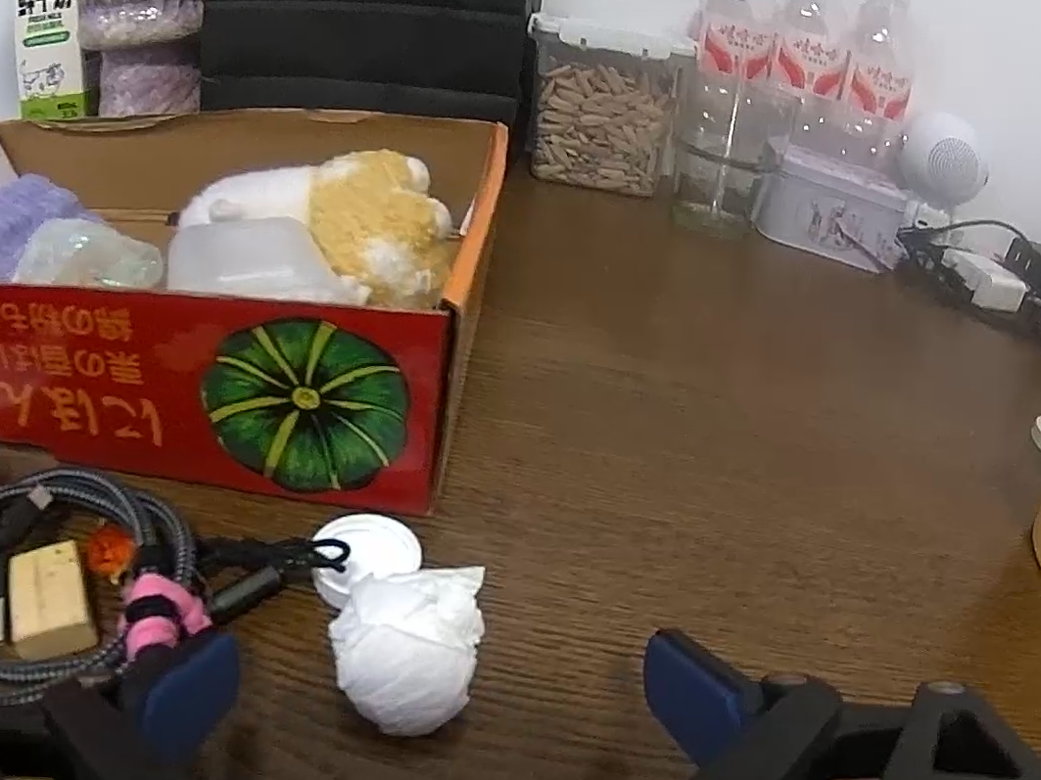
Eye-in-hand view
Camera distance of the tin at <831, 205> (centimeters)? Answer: 43.8
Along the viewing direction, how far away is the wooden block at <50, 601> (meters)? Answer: 0.167
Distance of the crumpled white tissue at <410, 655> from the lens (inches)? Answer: 6.2
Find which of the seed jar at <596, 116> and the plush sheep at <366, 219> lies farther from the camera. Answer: seed jar
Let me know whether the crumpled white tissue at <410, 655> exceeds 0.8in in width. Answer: Yes
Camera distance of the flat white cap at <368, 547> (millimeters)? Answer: 197
